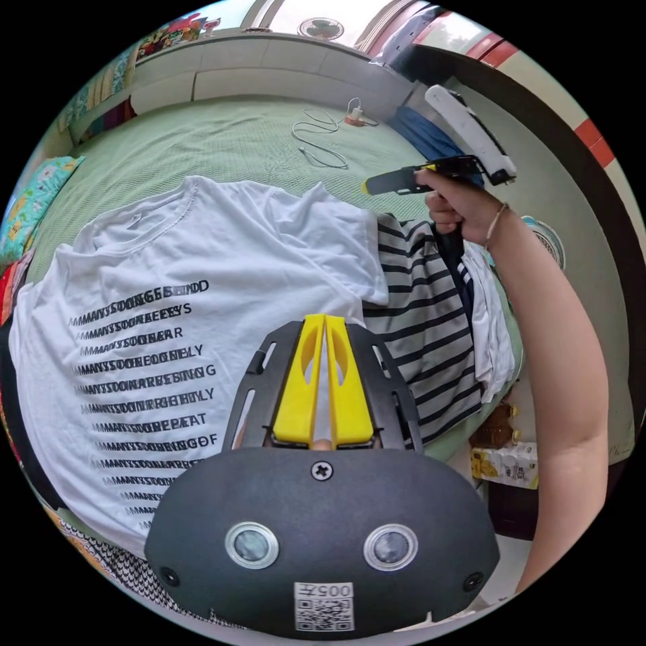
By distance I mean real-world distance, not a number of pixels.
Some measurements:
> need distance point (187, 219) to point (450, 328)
50.3 centimeters
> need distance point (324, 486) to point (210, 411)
22.2 centimeters
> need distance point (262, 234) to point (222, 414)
26.1 centimeters
